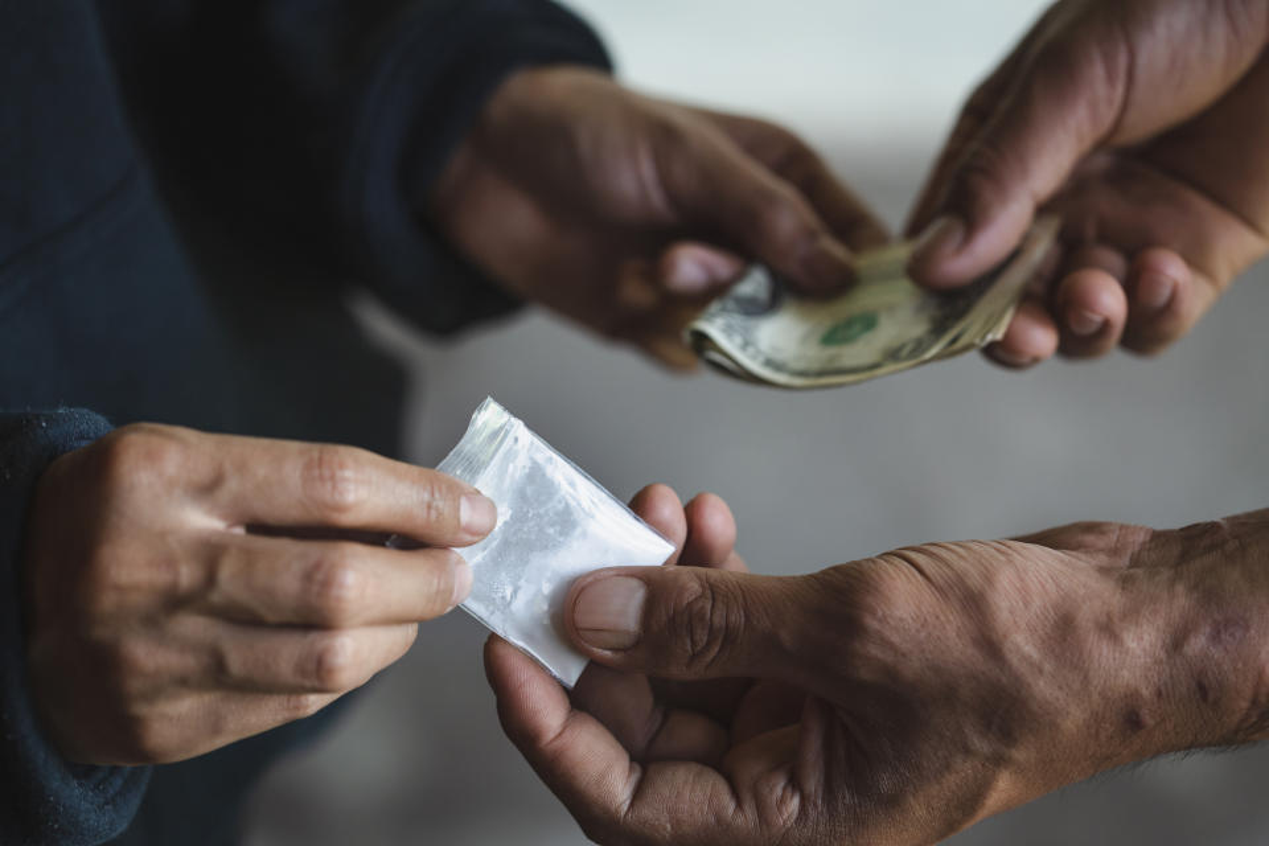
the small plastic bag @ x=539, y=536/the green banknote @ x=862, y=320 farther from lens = green banknote
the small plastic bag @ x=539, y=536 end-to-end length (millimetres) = 70
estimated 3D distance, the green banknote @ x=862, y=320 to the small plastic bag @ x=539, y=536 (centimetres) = 20.3
